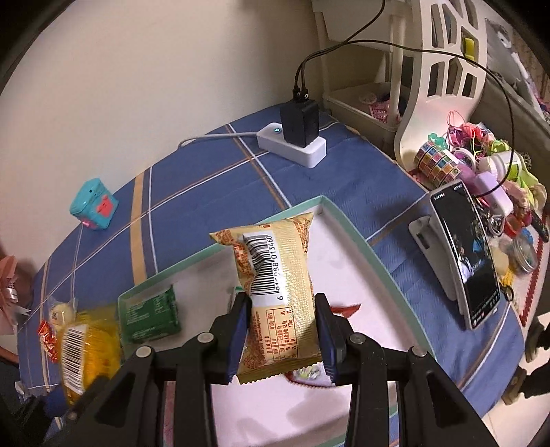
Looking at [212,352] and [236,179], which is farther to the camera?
[236,179]

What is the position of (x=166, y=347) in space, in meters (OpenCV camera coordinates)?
(-0.130, 0.123, 0.199)

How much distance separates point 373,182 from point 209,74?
1.239 ft

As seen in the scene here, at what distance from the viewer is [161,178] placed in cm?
35.9

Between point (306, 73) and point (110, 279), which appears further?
point (306, 73)

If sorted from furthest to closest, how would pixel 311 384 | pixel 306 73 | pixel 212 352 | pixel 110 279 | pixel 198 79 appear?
pixel 306 73 → pixel 198 79 → pixel 110 279 → pixel 311 384 → pixel 212 352

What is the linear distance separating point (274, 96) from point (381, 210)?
0.375 m

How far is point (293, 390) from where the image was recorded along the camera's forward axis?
165mm

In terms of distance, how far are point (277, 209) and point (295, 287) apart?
0.185 m

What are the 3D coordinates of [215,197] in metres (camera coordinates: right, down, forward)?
(-0.093, -0.067, 0.303)

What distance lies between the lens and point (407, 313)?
0.166 metres

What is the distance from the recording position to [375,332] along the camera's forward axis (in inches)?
7.08

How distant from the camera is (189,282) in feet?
0.769

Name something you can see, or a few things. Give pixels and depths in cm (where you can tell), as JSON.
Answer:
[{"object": "teal cube", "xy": [93, 204]}, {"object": "blue cloth", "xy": [343, 186], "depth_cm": 27.9}]

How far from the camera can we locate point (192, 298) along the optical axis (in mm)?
224

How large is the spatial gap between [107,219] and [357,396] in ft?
1.547

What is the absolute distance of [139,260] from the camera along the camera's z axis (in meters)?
0.268

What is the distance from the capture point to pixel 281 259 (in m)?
0.103
